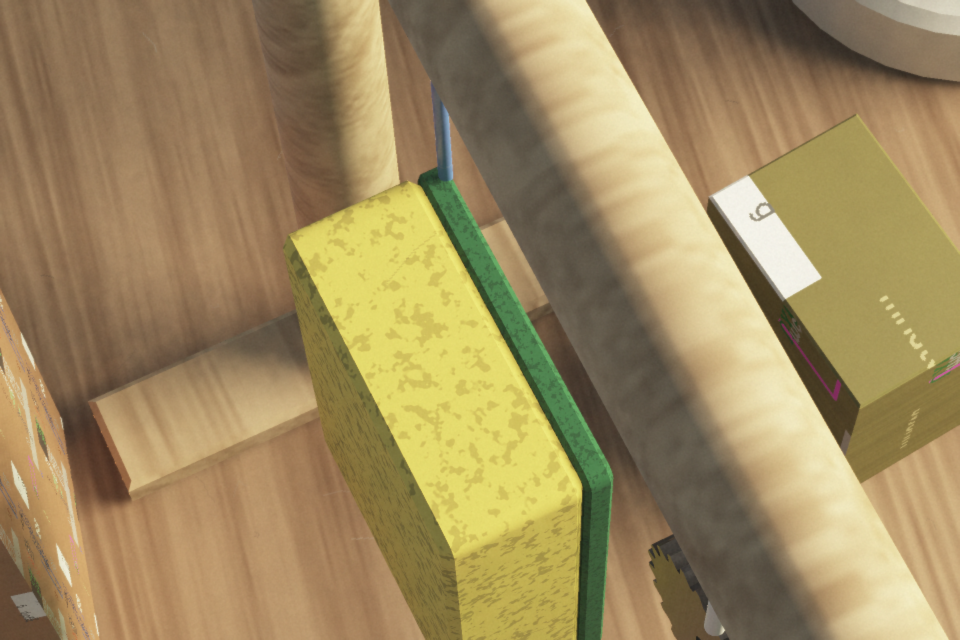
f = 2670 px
Distance from the box seen at (852, 290) to the sponge seen at (451, 420)? (in inches) roughly 8.5 inches
Estimate the true distance between point (273, 453) and point (569, 163). (in inches) roughly 14.8 inches
What is the depth value of the sponge seen at (451, 420)? (in inches) The camera is 19.7 inches from the sponge seen at (451, 420).
